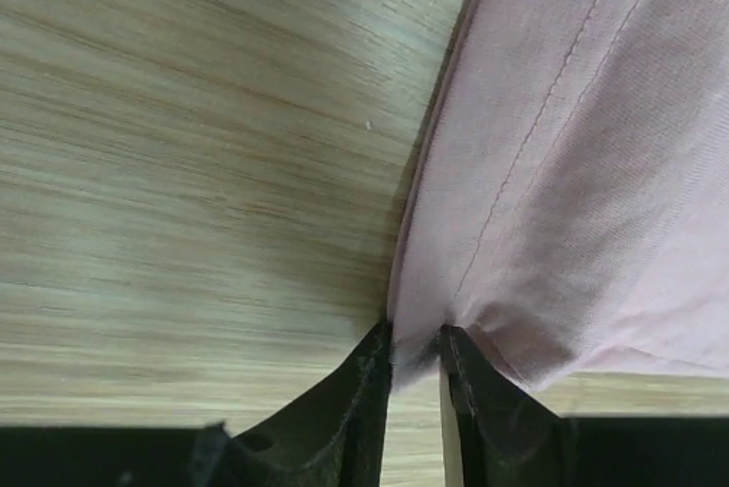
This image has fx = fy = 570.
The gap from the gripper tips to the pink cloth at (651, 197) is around 7.0 cm.
